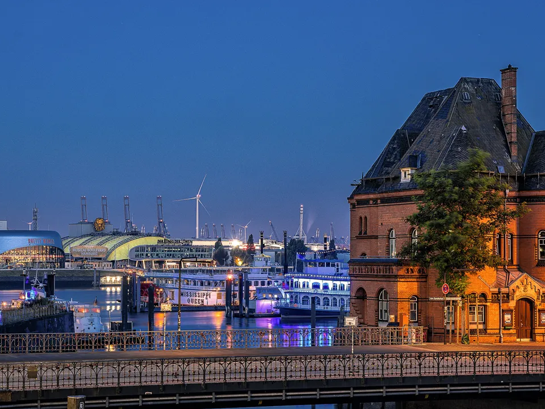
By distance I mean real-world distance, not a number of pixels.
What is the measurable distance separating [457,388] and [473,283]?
22.6m

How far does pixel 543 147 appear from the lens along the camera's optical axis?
7225 cm

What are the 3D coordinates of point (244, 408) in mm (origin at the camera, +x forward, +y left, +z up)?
(77240, 2103, -15389)

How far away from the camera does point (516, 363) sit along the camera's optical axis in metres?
51.2

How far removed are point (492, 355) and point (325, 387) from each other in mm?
9378

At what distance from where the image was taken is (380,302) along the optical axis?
70857 mm

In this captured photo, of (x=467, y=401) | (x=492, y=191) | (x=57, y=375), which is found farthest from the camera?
(x=492, y=191)

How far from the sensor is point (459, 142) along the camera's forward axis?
69.8 meters

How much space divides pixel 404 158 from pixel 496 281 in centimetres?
1079

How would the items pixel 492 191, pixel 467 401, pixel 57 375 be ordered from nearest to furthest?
pixel 57 375
pixel 467 401
pixel 492 191

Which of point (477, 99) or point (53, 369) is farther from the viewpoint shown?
point (477, 99)

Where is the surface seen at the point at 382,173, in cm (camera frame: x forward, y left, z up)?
(7544, -807, 228)

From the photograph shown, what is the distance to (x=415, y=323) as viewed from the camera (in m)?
69.2

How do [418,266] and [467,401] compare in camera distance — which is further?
[418,266]

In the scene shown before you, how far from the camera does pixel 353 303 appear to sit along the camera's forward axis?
73222mm

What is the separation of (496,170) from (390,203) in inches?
302

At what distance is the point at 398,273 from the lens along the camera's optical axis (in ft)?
226

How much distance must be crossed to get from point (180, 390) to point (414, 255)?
91.5ft

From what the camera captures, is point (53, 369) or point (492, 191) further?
point (492, 191)

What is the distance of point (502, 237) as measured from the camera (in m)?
70.8

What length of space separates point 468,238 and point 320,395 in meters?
22.8

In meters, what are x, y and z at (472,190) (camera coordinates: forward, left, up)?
(64.13, -12.51, 0.87)

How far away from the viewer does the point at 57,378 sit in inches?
1489
